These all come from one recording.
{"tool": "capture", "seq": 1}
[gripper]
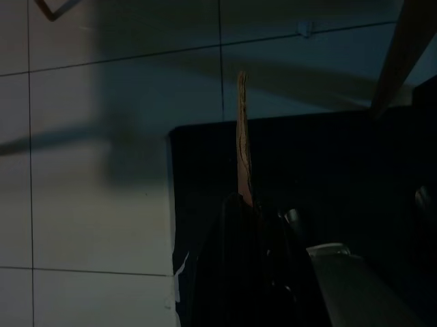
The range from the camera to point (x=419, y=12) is 306 mm.
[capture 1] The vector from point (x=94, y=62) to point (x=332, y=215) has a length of 776 mm.
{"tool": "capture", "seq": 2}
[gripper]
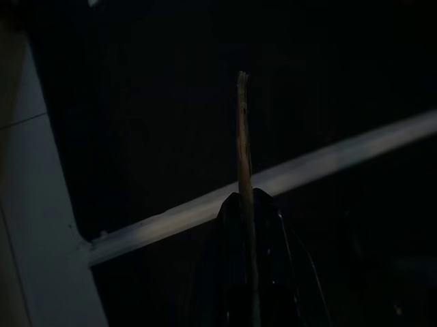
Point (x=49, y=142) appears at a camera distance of 714 mm.
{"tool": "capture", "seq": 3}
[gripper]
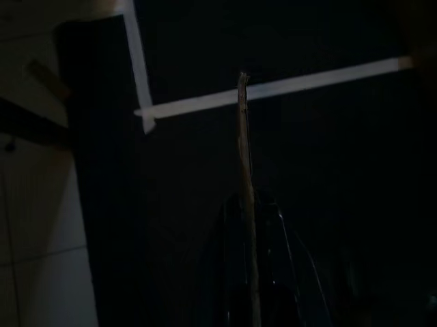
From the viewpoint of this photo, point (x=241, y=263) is 72 mm away.
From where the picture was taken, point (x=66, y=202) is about 665 mm away.
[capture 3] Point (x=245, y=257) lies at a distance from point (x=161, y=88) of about 690 mm.
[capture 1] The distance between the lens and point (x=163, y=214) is 743 mm.
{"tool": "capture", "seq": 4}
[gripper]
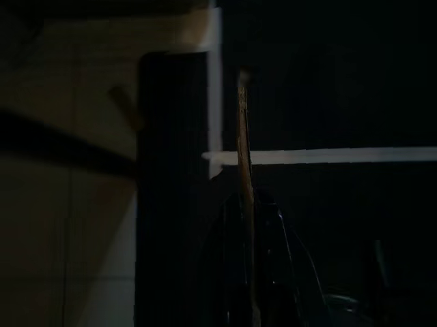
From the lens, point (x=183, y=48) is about 758 mm away.
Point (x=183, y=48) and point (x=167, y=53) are 47 mm apart.
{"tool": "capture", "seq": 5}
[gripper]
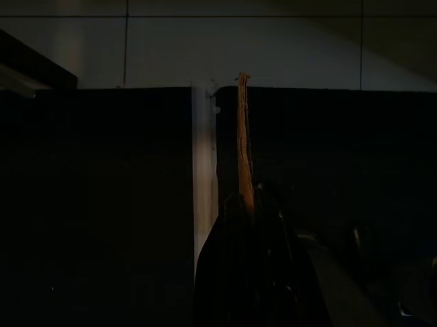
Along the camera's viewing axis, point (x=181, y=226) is 678 mm out.
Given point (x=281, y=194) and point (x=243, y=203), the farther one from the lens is point (x=281, y=194).
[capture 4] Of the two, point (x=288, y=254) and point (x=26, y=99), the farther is point (x=26, y=99).
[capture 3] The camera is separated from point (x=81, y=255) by 648 mm.
